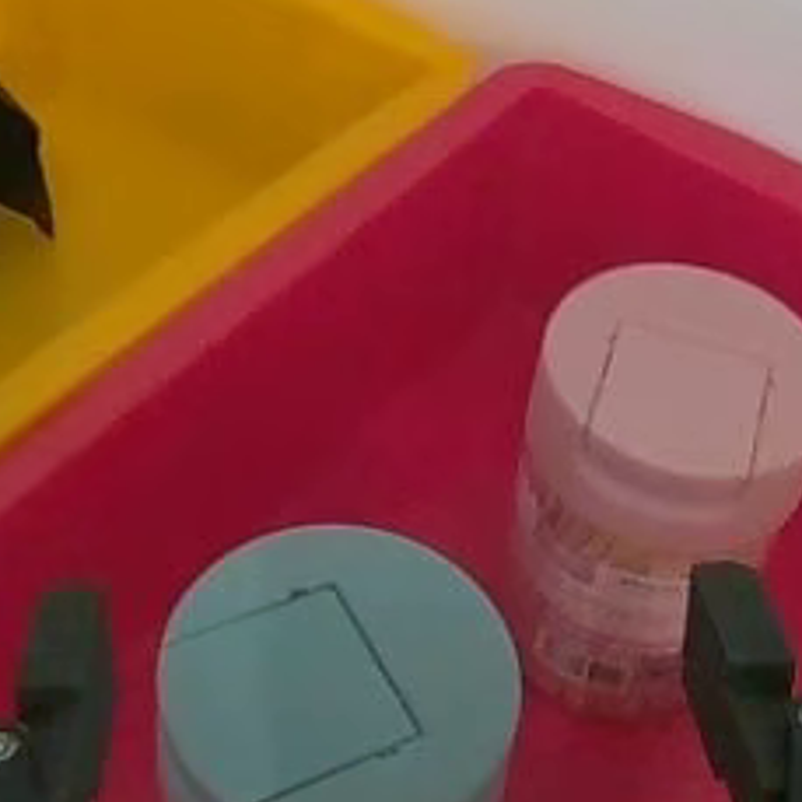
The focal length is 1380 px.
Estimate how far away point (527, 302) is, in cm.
34.2
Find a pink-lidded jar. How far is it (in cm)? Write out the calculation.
Position in the image: (681, 397)
Edges: (525, 459), (783, 523)
Apparent size = sqrt((783 - 525)**2 + (523 - 459)**2) = 266 px
Physical size ~ 4.4 cm
Distance = focal length * physical size / apparent size = 1380 * 4.4 / 266 = 22.8 cm
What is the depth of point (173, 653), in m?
0.186
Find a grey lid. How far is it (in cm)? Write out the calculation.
Position in the image: (341, 688)
Edges: (159, 686), (520, 686)
Apparent size = 520 - 159 = 361 px
Physical size ~ 4.8 cm
Distance = focal length * physical size / apparent size = 1380 * 4.8 / 361 = 18.3 cm
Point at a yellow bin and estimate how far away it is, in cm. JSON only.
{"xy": [208, 82], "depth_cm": 36.9}
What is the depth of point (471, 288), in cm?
33.0
